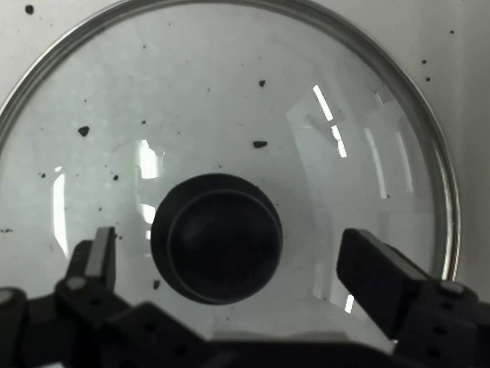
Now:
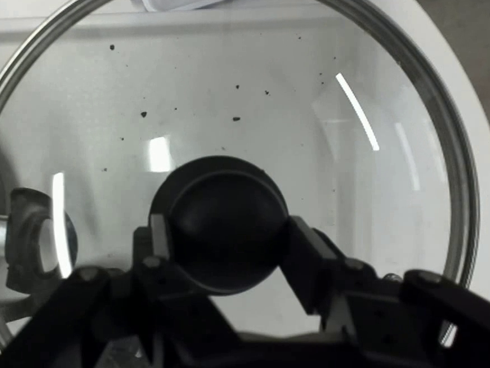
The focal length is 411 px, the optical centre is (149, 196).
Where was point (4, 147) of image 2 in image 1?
out of view
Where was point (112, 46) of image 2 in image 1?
[28, 6]
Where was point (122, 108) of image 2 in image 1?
[42, 119]
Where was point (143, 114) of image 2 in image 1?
[80, 131]
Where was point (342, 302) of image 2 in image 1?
on the gripper
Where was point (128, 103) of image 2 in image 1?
[54, 110]
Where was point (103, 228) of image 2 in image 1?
hidden
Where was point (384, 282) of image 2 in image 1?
on the gripper
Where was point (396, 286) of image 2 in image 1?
on the gripper
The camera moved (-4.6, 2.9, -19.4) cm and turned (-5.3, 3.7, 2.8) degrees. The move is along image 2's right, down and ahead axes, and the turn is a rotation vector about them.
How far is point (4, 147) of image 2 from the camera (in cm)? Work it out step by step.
In image 1: out of view, so can't triangulate
Depth: about 40.4 cm
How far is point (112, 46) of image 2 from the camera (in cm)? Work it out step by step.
In image 1: (28, 6)
Lens distortion: small
Corrected for the turn = (28, 6) rotated by (5.3, -3.7, -2.8) degrees = (-19, -40)
Shift in x = -19 - 112 = -131 px
Pixels from centre = -19 - 149 = -168 px
Depth = (focal length * move right - pixels from centre * move ahead) / shift = (411 * (-4.6) - (-168) * (-19.4)) / (-131) = (-1890.6 - 3259.2) / (-131) = -5149.8 / (-131) = 39.3 cm
